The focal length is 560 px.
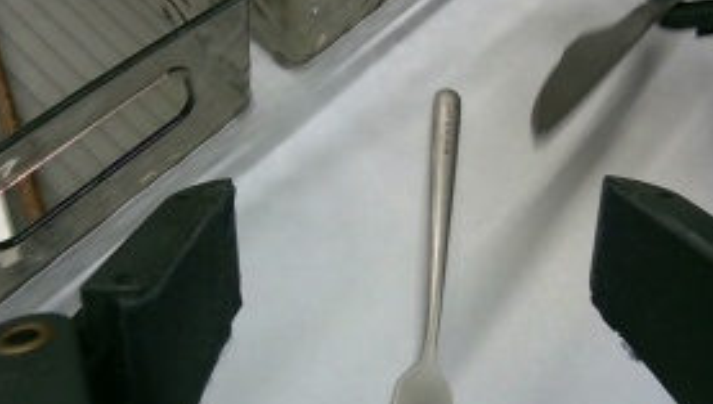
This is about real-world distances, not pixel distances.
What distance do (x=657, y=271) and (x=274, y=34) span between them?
0.679ft

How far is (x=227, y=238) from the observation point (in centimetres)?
9.3

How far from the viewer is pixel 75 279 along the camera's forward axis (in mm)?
220

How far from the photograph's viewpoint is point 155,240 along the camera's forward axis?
79 millimetres

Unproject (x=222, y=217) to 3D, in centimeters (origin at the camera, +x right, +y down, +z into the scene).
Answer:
(-2.1, 0.2, 9.0)

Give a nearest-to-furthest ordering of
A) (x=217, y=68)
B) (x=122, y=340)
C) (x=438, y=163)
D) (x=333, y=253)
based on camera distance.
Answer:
(x=122, y=340)
(x=217, y=68)
(x=333, y=253)
(x=438, y=163)

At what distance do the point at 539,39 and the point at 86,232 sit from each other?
9.46 inches

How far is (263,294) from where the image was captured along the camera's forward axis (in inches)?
8.90

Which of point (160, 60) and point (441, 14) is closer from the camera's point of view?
point (160, 60)

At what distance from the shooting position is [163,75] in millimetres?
186

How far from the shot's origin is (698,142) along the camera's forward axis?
0.285m

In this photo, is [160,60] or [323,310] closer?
[160,60]

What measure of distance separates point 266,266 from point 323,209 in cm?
3.4

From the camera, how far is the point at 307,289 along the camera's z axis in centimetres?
22.9

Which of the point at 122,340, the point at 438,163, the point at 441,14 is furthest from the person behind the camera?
the point at 441,14

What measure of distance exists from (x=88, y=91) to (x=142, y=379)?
0.406ft

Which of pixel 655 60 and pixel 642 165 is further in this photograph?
pixel 655 60

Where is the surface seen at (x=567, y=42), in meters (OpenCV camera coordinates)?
(0.116, -0.088, 0.299)

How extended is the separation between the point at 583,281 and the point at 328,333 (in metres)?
0.115

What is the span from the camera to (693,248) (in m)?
0.076

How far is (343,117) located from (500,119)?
78 mm

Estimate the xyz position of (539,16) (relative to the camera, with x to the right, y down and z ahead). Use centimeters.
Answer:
(10.2, -10.3, 30.3)

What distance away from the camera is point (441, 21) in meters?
0.292
